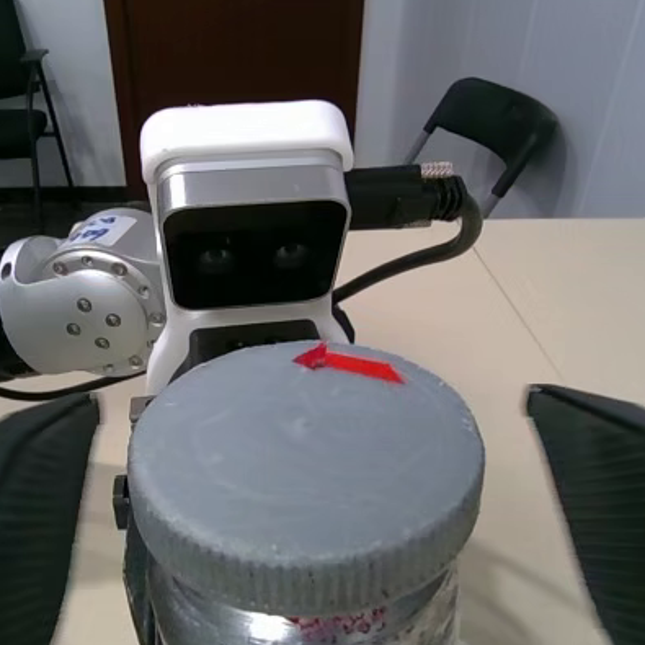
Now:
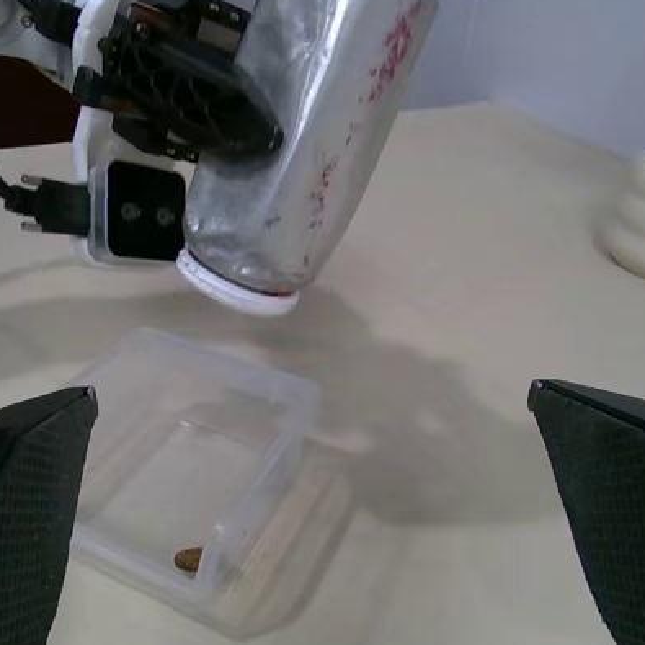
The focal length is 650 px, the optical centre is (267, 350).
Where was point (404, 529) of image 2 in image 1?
out of view
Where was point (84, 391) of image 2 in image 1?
on the gripper
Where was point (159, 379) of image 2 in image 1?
hidden
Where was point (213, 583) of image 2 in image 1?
out of view
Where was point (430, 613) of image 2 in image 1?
out of view
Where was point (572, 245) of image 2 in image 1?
out of view
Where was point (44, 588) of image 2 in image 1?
on the gripper
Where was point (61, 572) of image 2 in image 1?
on the gripper
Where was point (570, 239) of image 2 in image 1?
out of view
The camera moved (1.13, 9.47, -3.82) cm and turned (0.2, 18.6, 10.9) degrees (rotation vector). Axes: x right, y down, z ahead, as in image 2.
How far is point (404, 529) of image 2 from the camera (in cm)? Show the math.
Same point in image 1: out of view, so can't triangulate
Depth by eye ≈ 29.4 cm
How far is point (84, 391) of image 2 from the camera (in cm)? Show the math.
Same point in image 1: it moves with the camera, so can't triangulate
Depth by eye ≈ 9.9 cm
